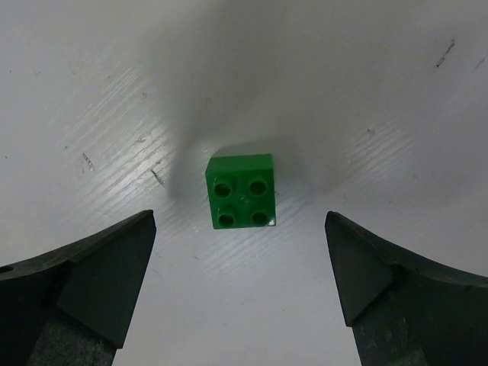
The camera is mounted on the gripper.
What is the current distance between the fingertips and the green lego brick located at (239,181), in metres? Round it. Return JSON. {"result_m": 0.02}
